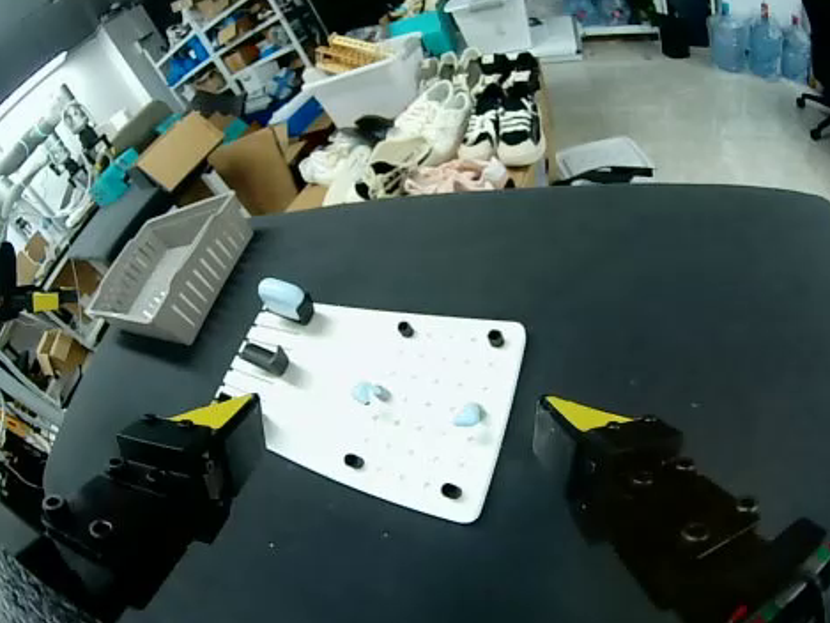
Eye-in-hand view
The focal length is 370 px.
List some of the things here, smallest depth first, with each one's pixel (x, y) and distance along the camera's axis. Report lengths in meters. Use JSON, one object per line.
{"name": "light blue plastic piece", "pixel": [471, 415], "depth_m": 0.221}
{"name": "light blue plastic piece", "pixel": [363, 392], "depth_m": 0.262}
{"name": "white perforated board", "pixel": [411, 411], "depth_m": 0.270}
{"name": "light blue plastic piece", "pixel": [282, 298], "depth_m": 0.347}
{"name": "gray plastic basket", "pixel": [167, 280], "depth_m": 0.621}
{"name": "black and white sneaker", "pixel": [521, 138], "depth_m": 0.784}
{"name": "white shoe", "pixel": [390, 163], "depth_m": 0.824}
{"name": "black and white sneaker", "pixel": [482, 133], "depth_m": 0.847}
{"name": "white shoe", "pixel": [445, 131], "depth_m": 0.917}
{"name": "white shoe", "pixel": [411, 123], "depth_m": 0.951}
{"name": "white plastic bin", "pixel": [386, 87], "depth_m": 1.135}
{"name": "cardboard box", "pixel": [170, 158], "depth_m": 1.247}
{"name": "cardboard box", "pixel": [253, 165], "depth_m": 1.600}
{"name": "cardboard box", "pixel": [245, 55], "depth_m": 3.274}

